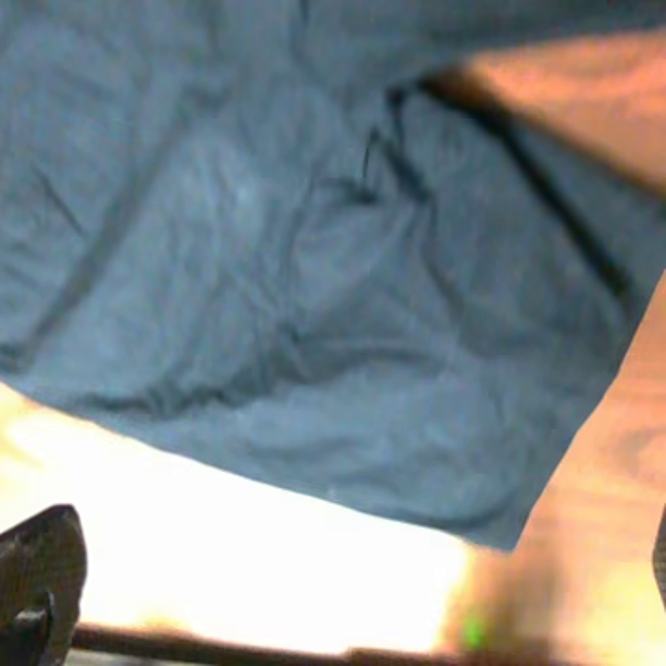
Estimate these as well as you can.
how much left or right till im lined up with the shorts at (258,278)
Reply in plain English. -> Measured sideways from the fingers, the position of the shorts at (258,278) is 0.067 metres to the left.
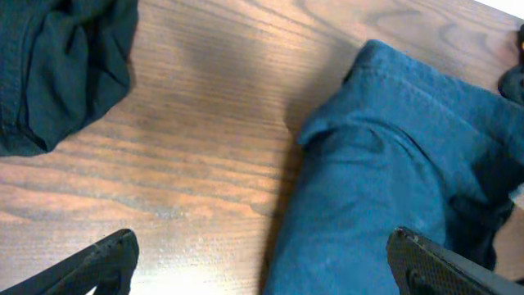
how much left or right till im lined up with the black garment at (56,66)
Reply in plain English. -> Measured sideways from the fingers, the position of the black garment at (56,66) is 0.137 metres to the left.
